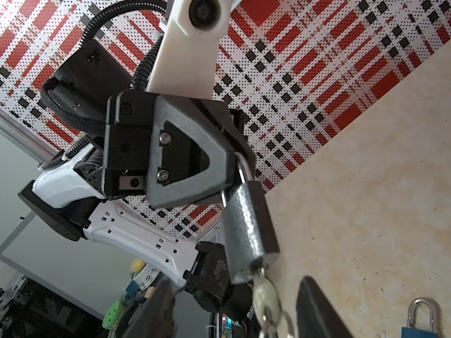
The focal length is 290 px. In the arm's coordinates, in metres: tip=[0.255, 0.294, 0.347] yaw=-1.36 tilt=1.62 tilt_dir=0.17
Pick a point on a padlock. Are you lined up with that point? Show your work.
Padlock: at (248, 228)
Where the gripper would land if it went straight down: below the image
Offset right in the image ≈ 0.011 m
Offset up in the image ≈ 0.020 m
Image right, in the arm's axes = (cos(yaw), sin(yaw)) = (cos(-1.36), sin(-1.36)) = (0.209, -0.978)
Image up, in the arm's axes = (-sin(yaw), cos(yaw)) = (0.978, 0.209)
Move = offset right × image right + offset up × image up = 0.011 × (0.209, -0.978) + 0.020 × (0.978, 0.209) = (0.022, -0.007) m
Target = tip + move = (0.255, 0.294) + (0.022, -0.007) = (0.277, 0.287) m
Distance to move = √(0.022² + (-0.007)²) = 0.023 m
Lined up (within 0.02 m)? 0.023 ≥ 0.02, so no
